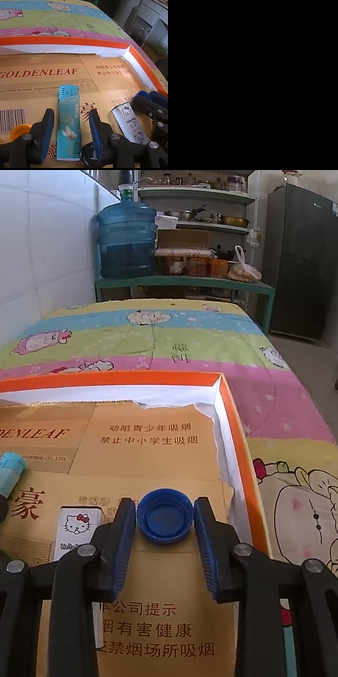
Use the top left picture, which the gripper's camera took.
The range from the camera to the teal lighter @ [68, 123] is 0.119 m.
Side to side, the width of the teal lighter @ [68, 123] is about 0.021 m.
